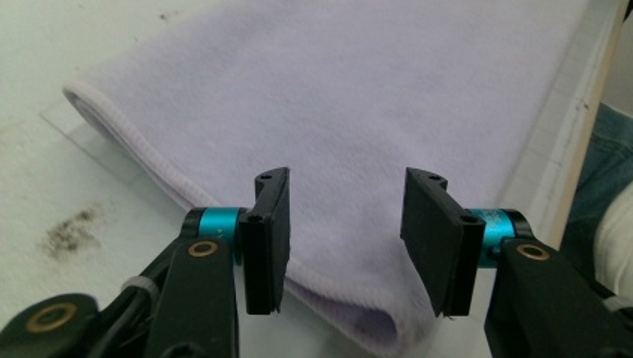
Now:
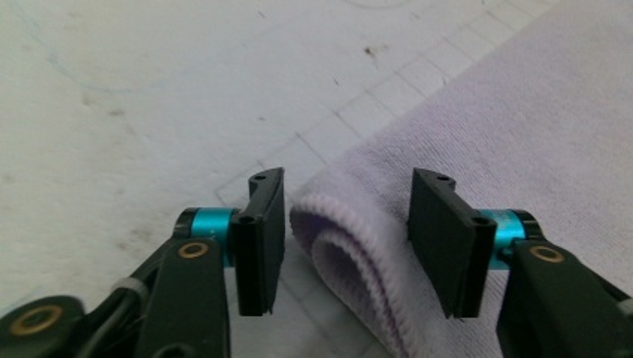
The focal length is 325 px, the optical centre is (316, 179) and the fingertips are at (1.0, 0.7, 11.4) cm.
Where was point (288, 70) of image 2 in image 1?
[100, 37]
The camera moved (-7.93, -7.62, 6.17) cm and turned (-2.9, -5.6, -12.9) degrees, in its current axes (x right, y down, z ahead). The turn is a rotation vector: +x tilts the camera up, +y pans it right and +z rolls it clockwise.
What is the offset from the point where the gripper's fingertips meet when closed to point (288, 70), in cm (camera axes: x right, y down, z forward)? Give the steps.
In image 1: (100, 37)
Lens distortion: small
Corrected for the turn = (100, 37) rotated by (2.9, 5.6, 12.9) degrees = (175, -15)
Parallax in x = 175 - 288 = -113 px
Pixels from centre = 175 - 316 = -141 px
Depth = (focal length · move right - pixels from centre · move ahead) / parallax = (325 · (-7.93) - (-141) · 6.17) / (-113) = (-2577.25 - (-869.97)) / (-113) = -1707.28 / (-113) = 15.1 cm
Right of the camera = (x - centre x) · depth / focal length = (288 - 316) · 15.1 / 325 = -1.3 cm
Down from the camera = (y - centre y) · depth / focal length = (70 - 179) · 15.1 / 325 = -5.1 cm
Offset = (right, down, depth) - fingertips = (-1.3, -5.1, 15.1) - (1.0, 0.7, 11.4) = (-2.3, -5.8, 3.7) cm
If I closed now, would that point be between the fingertips? no
